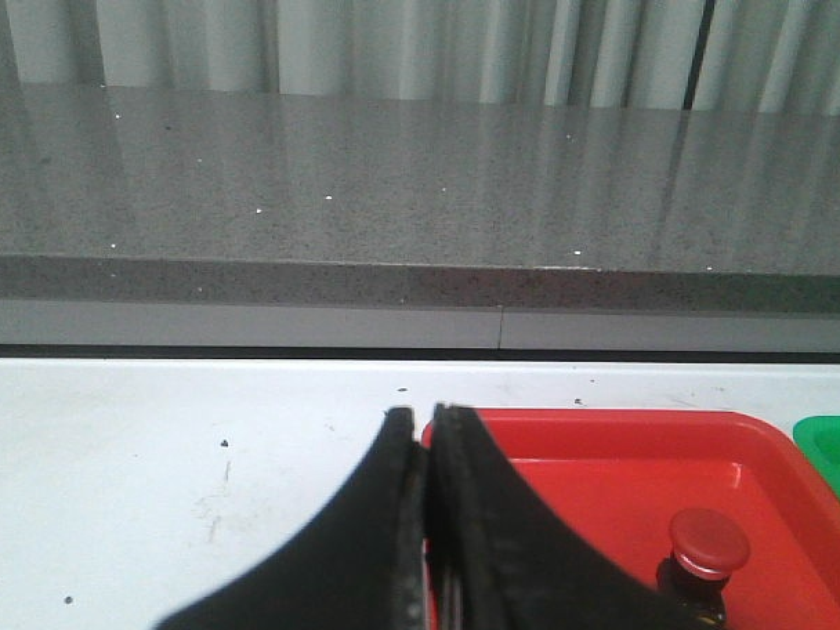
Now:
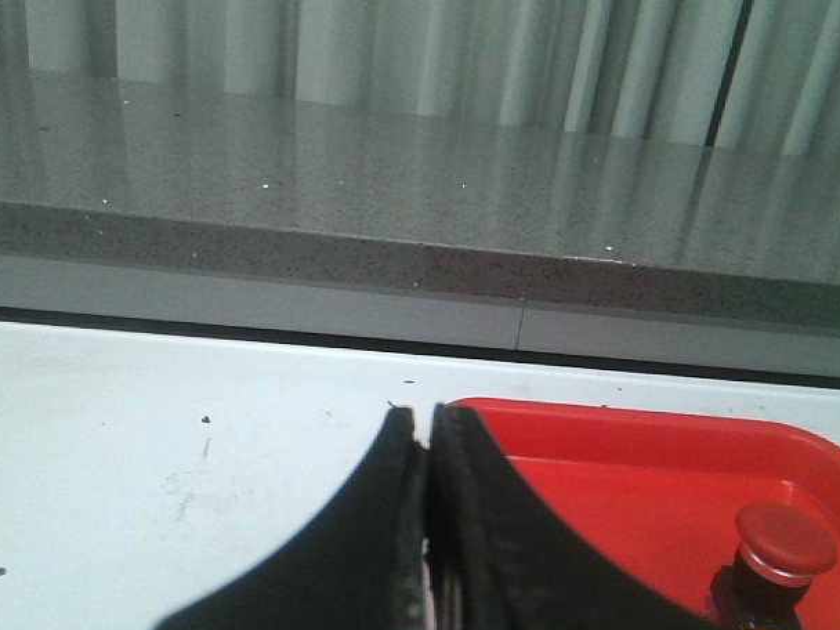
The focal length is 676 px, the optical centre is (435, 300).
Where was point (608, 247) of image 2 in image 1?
[577, 252]
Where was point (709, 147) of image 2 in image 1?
[687, 110]
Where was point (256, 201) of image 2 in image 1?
[251, 230]
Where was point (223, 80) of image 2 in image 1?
[208, 79]
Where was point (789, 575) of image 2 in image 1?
[710, 571]
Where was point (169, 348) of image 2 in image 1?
[185, 374]
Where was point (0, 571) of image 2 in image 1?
[68, 599]
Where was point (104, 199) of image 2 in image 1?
[112, 243]
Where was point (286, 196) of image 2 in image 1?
[278, 221]
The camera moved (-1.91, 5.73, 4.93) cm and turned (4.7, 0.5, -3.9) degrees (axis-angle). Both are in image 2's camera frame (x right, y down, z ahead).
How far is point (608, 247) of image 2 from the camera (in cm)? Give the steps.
In image 1: (577, 252)
Lens distortion: small
Without the rotation = (577, 252) rotated by (-4.7, -0.5, 3.9) degrees = (572, 317)
Disparity in y = 317 − 247 = 70 px
Pixels from centre = 317 − 300 = 17 px
Depth = (focal length × move down − pixels from centre × move ahead) ÷ disparity = (676 × 5.73 − 17 × 4.93) ÷ 70 = (3873.48 − 83.81) ÷ 70 = 3789.67 ÷ 70 = 54.1 cm
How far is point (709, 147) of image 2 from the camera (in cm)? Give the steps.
In image 1: (687, 110)
Lens distortion: small
Without the rotation = (687, 110) rotated by (-4.7, -0.5, 3.9) degrees = (686, 186)
Disparity in y = 186 − 147 = 39 px
Pixels from centre = 186 − 300 = -114 px
Depth = (focal length × move down − pixels from centre × move ahead) ÷ disparity = (676 × 5.73 − (-114) × 4.93) ÷ 39 = (3873.48 − (-562.02)) ÷ 39 = 4435.5 ÷ 39 = 113.7 cm
